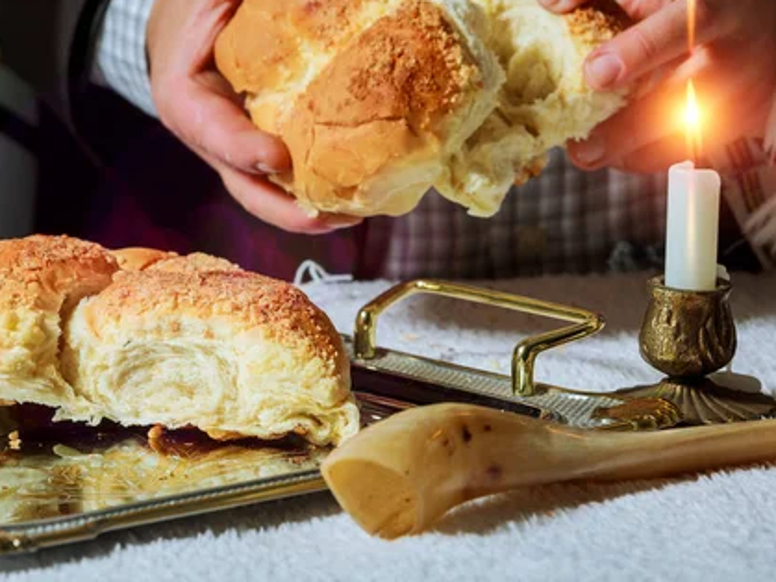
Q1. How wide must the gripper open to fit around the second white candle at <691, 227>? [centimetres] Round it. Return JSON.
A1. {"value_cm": 2}

